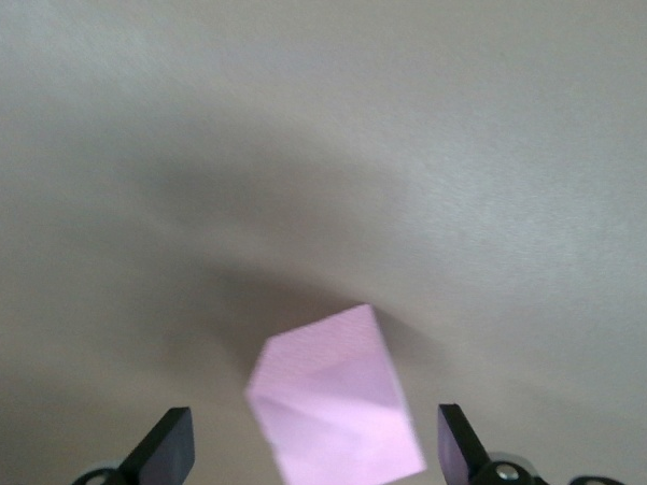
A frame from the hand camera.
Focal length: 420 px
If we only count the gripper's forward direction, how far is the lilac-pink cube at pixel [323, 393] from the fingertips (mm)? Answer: 8mm forward.
